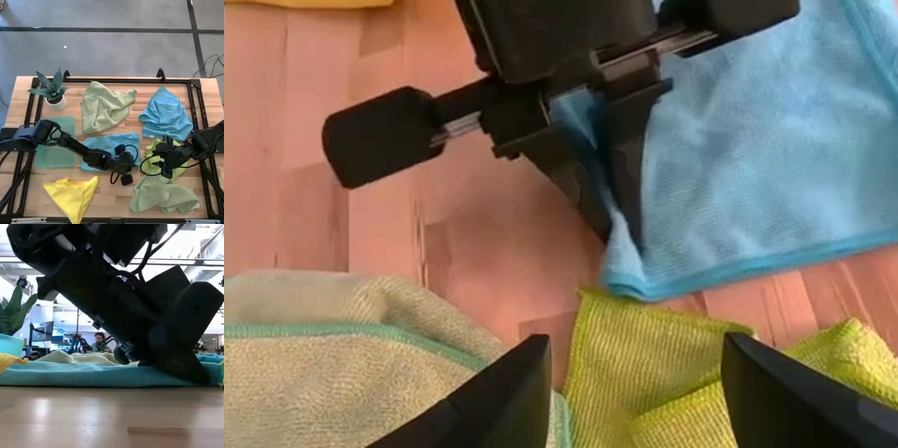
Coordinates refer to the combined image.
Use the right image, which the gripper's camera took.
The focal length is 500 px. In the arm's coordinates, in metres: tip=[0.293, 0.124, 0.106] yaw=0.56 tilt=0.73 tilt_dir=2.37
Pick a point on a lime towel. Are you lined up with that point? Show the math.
Lime towel: at (694, 407)
Going straight down, the gripper lands at: (671, 397)
Gap right in the image ≈ 0.008 m
Gap up in the image ≈ -0.004 m
Image right, in the arm's axes = (cos(yaw), sin(yaw)) = (cos(0.56), sin(0.56)) = (0.847, 0.531)
Image up, in the arm's axes = (-sin(yaw), cos(yaw)) = (-0.531, 0.847)
Move = gap right × image right + gap up × image up = 0.008 × (0.847, 0.531) + (-0.004) × (-0.531, 0.847) = (0.009, 0.001) m
Target = tip + move = (0.293, 0.124) + (0.009, 0.001) = (0.302, 0.125) m
Length of the move = √(0.009² + 0.001²) = 0.009 m
Lined up (within 0.02 m)? 0.009 < 0.02, so yes
